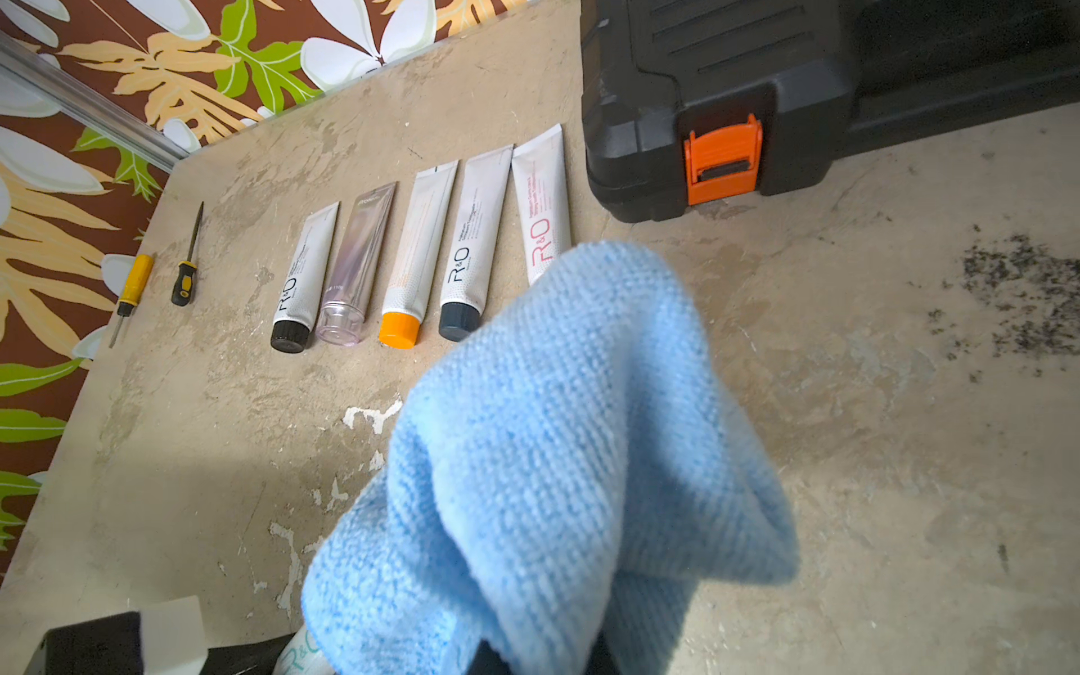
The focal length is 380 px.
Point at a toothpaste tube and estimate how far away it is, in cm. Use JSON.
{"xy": [463, 301], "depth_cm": 27.3}
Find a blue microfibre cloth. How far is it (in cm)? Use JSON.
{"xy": [575, 486], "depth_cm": 6.2}
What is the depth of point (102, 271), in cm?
60.3
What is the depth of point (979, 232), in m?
0.191
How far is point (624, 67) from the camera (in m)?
0.208
